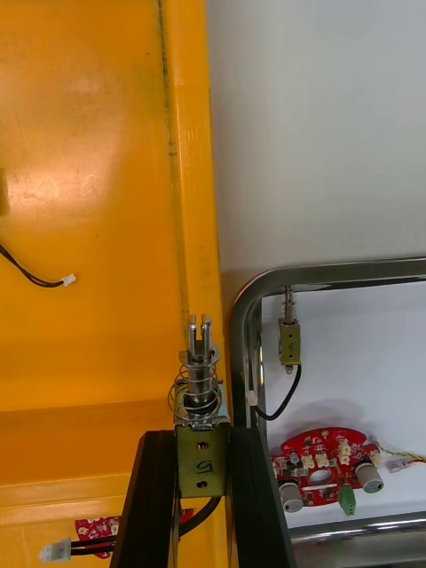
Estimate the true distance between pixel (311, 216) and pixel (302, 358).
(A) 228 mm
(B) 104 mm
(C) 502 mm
B

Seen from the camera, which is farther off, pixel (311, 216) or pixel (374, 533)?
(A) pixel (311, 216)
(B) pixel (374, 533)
B

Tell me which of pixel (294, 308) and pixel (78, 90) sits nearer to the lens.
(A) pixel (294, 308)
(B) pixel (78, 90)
B

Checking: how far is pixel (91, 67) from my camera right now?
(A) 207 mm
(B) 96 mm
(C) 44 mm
A

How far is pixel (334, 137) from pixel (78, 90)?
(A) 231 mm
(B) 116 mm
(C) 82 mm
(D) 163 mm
D

